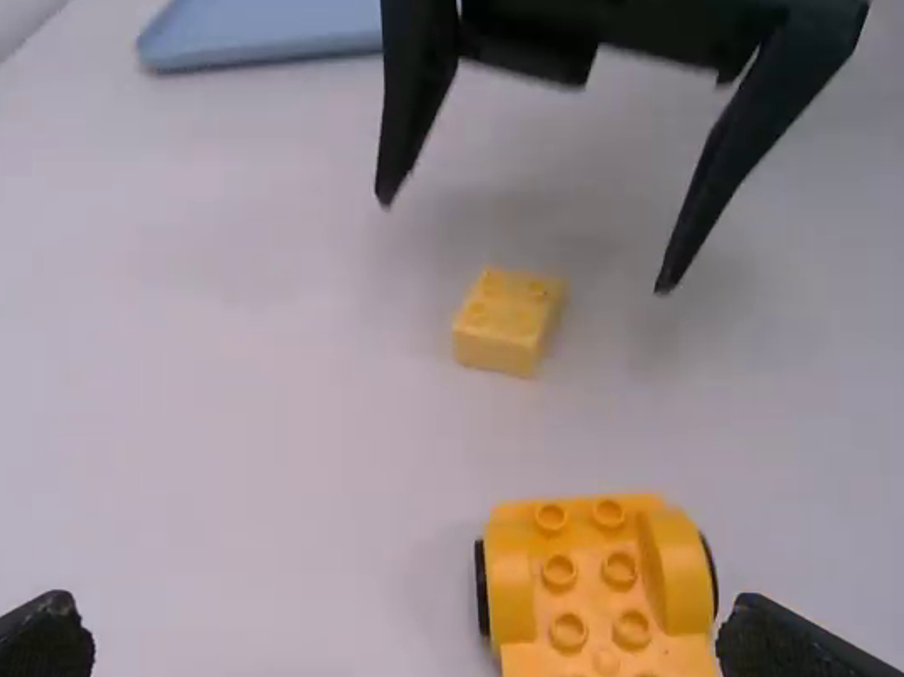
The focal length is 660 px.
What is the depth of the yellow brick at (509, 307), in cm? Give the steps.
Real size ≈ 3.8 cm
Edges: (497, 370), (517, 274)
Size in the image = √((517 - 497)² + (370 - 274)²) = 98 px
Distance = focal length · real size / size in the image = 660 · 3.8 / 98 = 25.6 cm
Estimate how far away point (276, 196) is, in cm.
35.4
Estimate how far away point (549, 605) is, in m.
0.17
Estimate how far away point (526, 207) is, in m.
0.32
